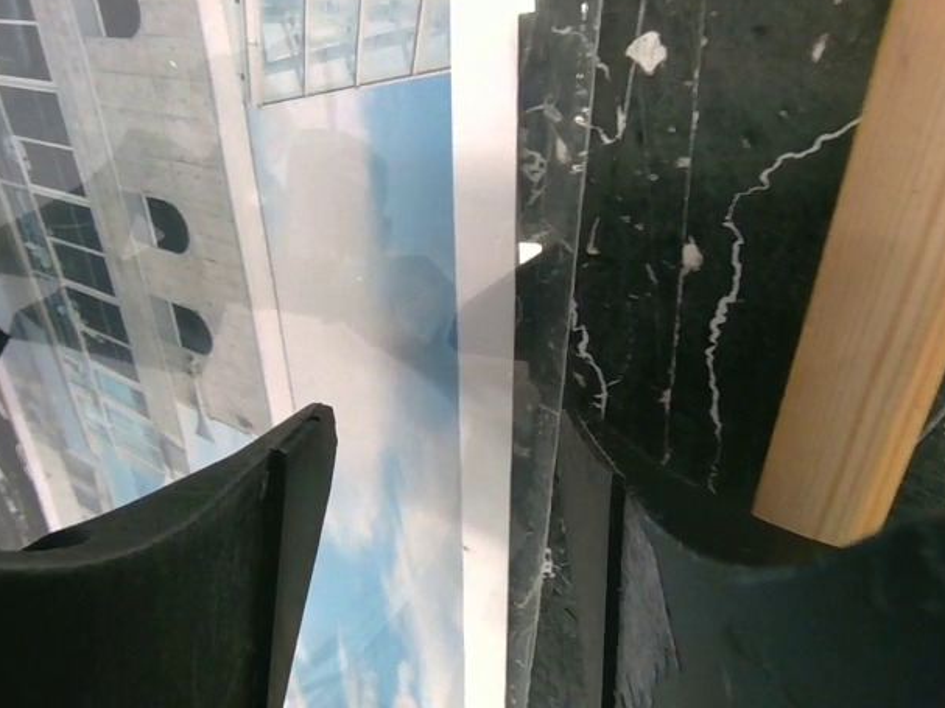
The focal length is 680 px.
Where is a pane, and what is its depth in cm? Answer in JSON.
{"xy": [11, 39], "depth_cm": 21.0}
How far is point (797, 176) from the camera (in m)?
0.107
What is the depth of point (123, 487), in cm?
30.4
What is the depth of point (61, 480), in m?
0.347
